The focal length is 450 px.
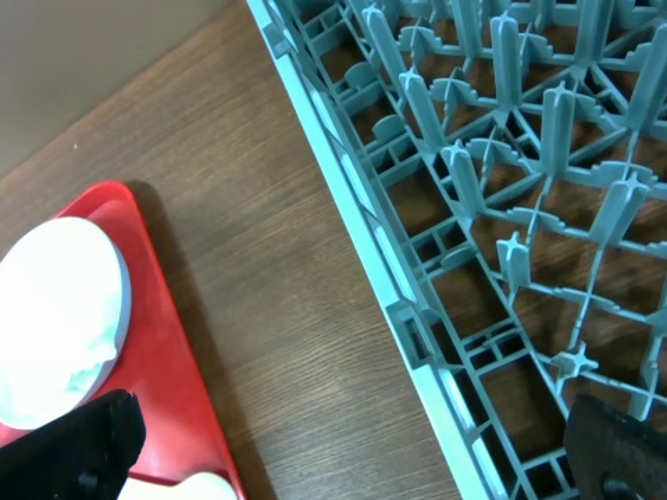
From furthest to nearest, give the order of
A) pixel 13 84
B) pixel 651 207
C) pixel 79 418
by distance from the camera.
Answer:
pixel 13 84 > pixel 651 207 > pixel 79 418

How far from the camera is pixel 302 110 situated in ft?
0.798

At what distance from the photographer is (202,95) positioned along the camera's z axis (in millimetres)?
426

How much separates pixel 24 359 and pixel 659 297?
0.501 metres

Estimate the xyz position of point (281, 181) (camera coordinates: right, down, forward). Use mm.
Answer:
(-41, -55, 363)

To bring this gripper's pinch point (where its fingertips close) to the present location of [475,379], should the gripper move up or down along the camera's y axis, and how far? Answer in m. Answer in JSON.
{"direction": "down", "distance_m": 0.040}

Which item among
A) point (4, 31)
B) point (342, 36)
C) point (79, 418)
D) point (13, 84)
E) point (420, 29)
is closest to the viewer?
point (79, 418)

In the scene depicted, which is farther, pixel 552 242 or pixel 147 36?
pixel 147 36

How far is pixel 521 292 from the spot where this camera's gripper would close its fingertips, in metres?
0.199

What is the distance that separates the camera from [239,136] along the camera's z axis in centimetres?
39.4

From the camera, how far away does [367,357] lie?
29.9 centimetres

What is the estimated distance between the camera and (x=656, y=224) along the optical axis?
0.247 metres

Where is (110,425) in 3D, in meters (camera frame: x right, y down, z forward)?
(-0.042, 0.033, 0.085)

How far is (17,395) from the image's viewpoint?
0.410 meters

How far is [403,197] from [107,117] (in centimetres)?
34.3

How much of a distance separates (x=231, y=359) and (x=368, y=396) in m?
0.111

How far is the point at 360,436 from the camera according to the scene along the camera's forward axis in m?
0.287

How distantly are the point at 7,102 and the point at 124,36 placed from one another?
0.436 ft

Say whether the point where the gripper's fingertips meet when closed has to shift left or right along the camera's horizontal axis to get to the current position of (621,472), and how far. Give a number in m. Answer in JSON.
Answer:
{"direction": "right", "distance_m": 0.046}

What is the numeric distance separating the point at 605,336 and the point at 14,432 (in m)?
0.480

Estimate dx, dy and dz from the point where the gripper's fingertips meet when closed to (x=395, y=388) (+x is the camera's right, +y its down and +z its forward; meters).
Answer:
(0.036, 0.054, 0.191)

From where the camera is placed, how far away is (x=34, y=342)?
419mm

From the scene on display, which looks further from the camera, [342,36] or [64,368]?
[64,368]

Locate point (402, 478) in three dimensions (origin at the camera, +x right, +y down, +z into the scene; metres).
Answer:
(0.042, 0.139, 0.271)

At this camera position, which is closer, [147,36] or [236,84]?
[236,84]

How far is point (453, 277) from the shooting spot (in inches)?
11.08

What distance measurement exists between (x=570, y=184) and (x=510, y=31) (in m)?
0.101
